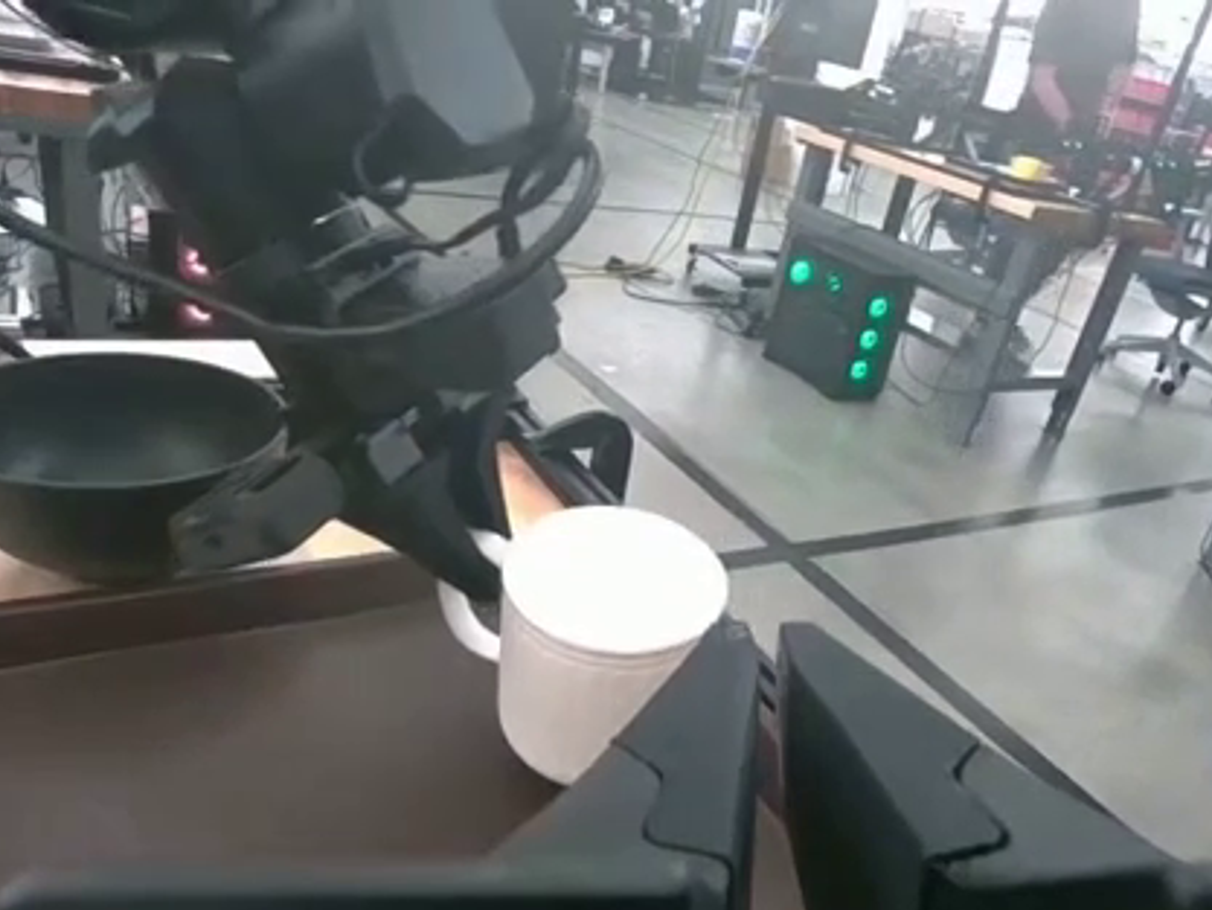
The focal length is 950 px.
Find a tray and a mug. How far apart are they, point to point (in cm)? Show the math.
Tray: at (103, 771), depth ≈ 34.5 cm
Mug: at (600, 655), depth ≈ 34.2 cm
Offset in the image plane ≈ 18.9 cm
Depth offset = 34.5 - 34.2 = 0.3 cm
Straight-line distance = √(offset in the image plane² + depth offset²) = √(18.9² + 0.3²) = 18.9 cm
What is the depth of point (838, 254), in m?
3.27
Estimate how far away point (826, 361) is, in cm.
333.4
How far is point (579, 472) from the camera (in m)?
0.61
